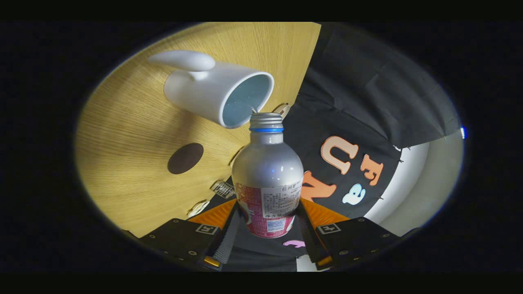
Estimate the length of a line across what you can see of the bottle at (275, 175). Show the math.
Physical size ≈ 6.0 cm
Edge pixels: (232, 175), (302, 175)
Size in the image = 302 − 232 = 70 px
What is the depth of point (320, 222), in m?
0.083
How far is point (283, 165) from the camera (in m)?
0.099
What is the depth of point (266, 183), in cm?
9.6
